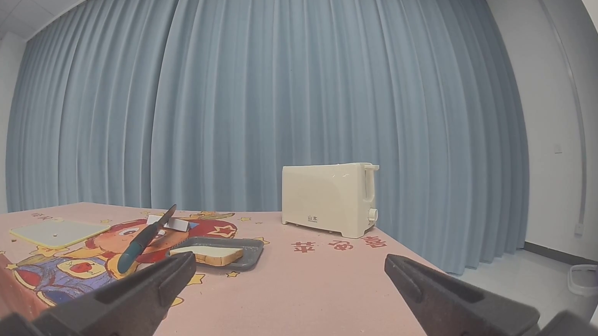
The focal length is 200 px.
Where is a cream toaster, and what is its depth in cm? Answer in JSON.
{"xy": [331, 198], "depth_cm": 42.9}
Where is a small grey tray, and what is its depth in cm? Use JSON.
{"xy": [252, 247], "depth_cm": 35.3}
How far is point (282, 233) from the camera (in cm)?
45.2
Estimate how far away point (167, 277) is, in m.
0.070
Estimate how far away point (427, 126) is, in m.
1.173
